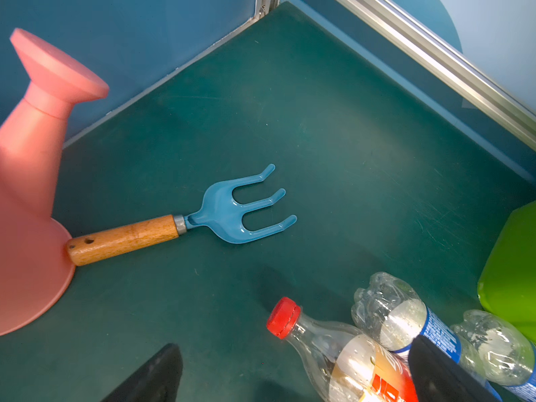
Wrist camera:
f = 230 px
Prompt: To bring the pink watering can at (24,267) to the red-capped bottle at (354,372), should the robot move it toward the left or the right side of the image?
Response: right

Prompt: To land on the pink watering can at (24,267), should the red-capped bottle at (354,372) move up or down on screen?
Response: up

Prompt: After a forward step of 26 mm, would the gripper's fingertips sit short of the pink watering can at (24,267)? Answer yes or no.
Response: yes

